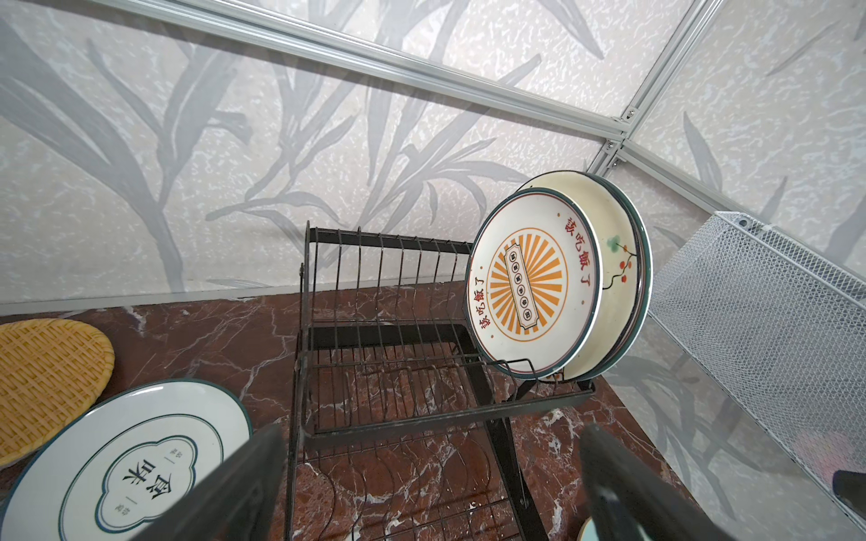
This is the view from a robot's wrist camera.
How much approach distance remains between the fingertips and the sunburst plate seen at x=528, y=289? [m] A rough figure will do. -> Approx. 0.21 meters.
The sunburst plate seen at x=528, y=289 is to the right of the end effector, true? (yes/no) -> Yes.
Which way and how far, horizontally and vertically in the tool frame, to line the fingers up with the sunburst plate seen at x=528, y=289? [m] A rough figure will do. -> Right by 0.10 meters / down by 0.07 meters.
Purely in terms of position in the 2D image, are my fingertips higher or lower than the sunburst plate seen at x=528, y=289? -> Lower.
